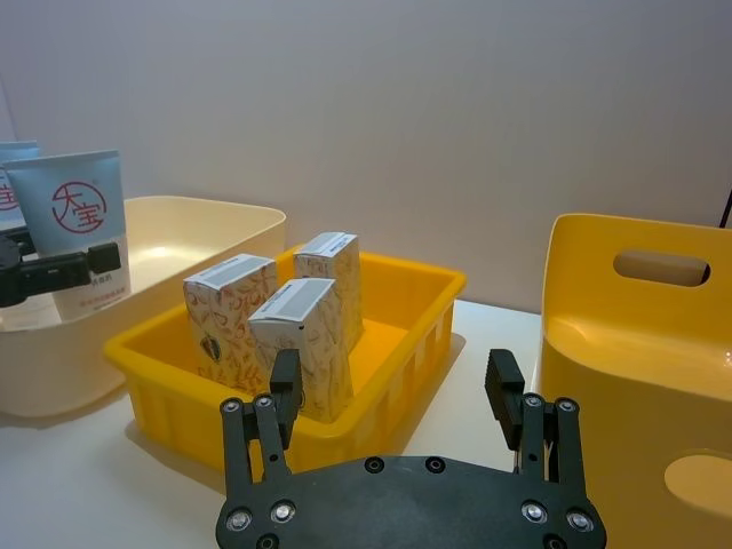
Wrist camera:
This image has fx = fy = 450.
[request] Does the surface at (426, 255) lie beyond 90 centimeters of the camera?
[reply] no
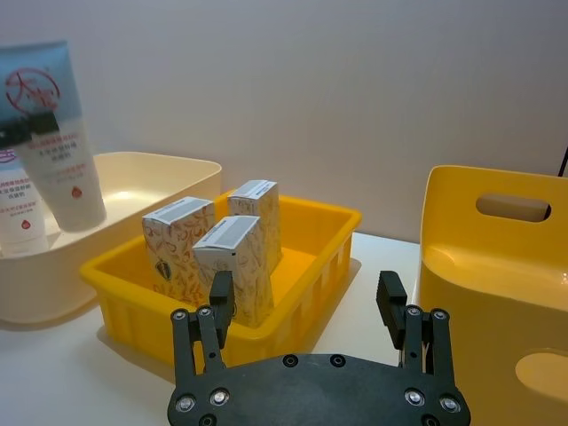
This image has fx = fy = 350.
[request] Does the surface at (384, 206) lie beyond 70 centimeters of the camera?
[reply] no
